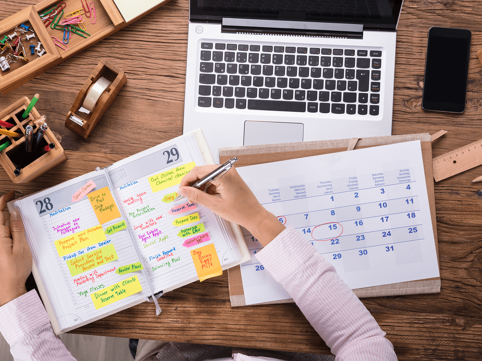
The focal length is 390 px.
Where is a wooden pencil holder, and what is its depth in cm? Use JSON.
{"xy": [18, 144], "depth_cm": 55.3}
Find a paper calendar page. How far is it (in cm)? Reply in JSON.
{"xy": [351, 215], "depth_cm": 61.6}
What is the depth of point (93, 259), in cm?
59.0
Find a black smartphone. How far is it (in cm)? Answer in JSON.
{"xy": [445, 70], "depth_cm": 65.2}
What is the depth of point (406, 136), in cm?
62.9
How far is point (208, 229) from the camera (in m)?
0.600
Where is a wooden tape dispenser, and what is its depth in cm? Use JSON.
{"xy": [95, 98], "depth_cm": 61.0}
